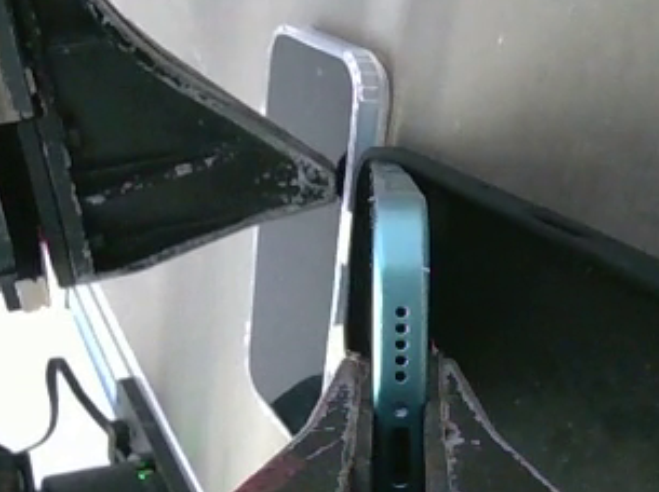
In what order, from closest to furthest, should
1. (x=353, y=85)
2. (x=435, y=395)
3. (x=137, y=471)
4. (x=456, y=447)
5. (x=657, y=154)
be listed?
(x=456, y=447) < (x=435, y=395) < (x=657, y=154) < (x=353, y=85) < (x=137, y=471)

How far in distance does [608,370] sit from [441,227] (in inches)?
2.61

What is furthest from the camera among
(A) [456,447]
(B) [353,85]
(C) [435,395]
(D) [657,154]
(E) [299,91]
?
(E) [299,91]

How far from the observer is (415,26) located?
249 mm

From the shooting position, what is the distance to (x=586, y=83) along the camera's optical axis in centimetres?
18.7

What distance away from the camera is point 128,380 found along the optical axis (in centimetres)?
57.6

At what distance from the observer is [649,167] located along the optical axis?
17.2 centimetres

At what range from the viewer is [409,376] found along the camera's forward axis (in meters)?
0.12

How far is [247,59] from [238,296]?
0.11 meters

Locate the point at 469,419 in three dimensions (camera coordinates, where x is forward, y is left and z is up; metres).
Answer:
(0.108, -0.018, -0.023)

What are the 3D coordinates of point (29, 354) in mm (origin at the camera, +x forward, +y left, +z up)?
(783, 264, -97)

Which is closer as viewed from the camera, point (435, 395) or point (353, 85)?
point (435, 395)

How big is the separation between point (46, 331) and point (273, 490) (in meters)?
0.74

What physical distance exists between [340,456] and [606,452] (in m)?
0.09

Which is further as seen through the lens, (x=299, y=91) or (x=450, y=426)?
(x=299, y=91)

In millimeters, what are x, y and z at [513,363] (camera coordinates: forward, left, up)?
(195, -43, -28)

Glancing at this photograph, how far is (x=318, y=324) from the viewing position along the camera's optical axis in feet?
0.97

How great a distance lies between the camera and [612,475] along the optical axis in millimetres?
167

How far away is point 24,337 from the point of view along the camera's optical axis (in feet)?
2.54

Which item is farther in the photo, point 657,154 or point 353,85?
point 353,85

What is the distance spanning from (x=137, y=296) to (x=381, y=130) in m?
0.34

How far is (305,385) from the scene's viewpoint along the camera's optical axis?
0.31m
